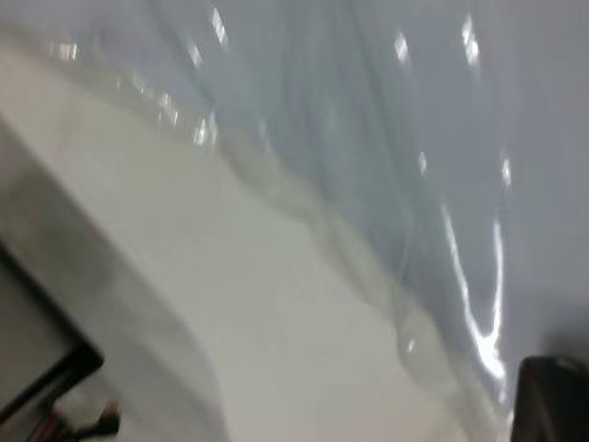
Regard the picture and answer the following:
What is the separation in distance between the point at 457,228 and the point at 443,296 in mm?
22

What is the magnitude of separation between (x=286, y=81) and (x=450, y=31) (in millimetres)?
47

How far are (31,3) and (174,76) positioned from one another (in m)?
0.052

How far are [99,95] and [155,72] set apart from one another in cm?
2.3

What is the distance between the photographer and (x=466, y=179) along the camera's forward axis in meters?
0.210

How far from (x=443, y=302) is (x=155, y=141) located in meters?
0.101

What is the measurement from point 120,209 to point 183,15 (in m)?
0.071

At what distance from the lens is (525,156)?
20.1 cm

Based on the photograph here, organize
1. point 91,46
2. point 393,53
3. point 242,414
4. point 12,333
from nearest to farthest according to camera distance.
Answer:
point 393,53 → point 91,46 → point 242,414 → point 12,333

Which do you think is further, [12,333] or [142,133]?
[12,333]

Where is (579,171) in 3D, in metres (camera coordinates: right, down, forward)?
(0.072, -0.013, 0.198)

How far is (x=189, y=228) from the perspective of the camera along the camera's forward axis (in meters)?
0.249

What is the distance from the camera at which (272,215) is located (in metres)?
0.236

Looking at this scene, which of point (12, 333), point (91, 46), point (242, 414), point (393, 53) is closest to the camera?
point (393, 53)

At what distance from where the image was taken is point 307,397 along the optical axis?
260mm

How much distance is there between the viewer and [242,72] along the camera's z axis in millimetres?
220

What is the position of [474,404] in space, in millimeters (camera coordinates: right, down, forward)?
(55, 56, 238)

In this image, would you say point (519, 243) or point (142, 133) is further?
point (142, 133)

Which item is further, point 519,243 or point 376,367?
point 376,367

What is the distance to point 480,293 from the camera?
219mm

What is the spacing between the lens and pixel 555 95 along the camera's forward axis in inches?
7.60

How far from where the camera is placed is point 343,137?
21.7 cm

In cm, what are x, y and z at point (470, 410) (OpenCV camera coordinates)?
(5.4, 5.8, 24.0)
